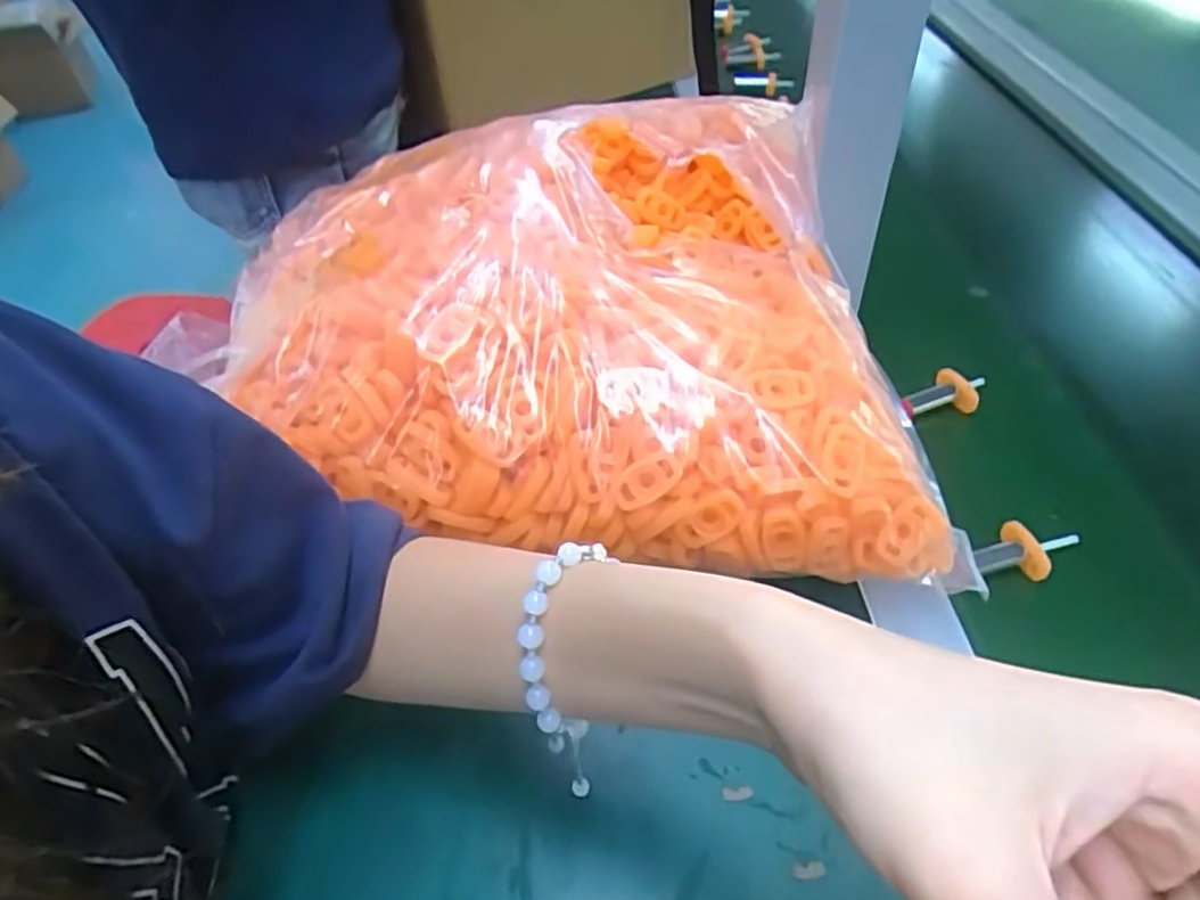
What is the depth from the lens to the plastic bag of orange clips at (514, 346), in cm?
40.3
